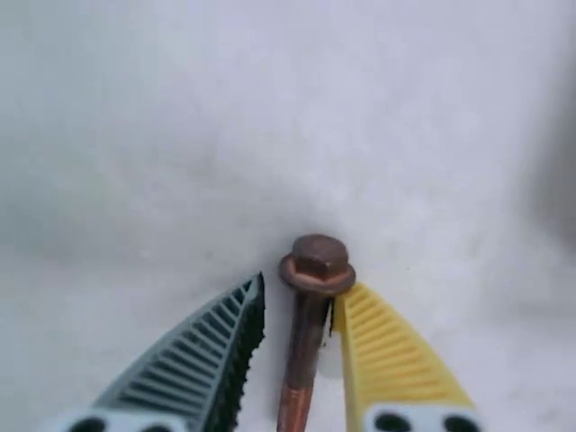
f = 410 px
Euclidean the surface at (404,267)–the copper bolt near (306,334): 3.7 cm
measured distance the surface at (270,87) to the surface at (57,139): 6.3 cm
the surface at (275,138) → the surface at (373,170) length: 3.0 cm
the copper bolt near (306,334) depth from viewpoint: 11.9 cm
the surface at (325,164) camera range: 11.8 cm
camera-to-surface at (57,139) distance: 11.7 cm
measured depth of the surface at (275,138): 11.6 cm
